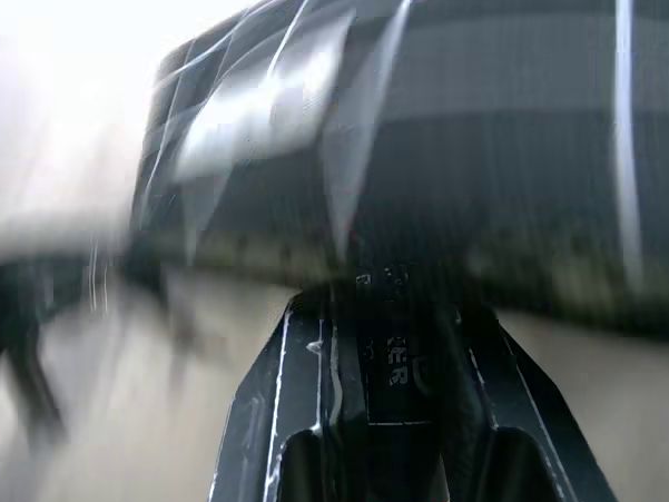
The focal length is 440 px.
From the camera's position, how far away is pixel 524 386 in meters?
0.062

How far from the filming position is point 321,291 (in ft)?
0.261

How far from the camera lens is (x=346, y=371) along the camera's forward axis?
6.3cm

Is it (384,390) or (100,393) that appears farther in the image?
(100,393)

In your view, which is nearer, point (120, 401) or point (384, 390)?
point (384, 390)

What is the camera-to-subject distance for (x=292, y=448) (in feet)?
0.181

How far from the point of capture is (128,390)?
238 millimetres

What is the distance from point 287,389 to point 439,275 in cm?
3.3

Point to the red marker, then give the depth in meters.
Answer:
(395, 365), 0.073 meters

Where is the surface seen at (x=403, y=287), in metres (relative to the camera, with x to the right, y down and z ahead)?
(0.012, 0.007, 0.078)

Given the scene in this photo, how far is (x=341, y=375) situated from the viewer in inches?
2.46

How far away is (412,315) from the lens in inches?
3.00

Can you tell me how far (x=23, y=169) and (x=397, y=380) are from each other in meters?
0.438

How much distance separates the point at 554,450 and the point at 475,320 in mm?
22

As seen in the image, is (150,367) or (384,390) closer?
(384,390)

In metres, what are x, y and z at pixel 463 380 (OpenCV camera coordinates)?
(0.018, 0.018, 0.063)

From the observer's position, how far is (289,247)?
8.3 cm
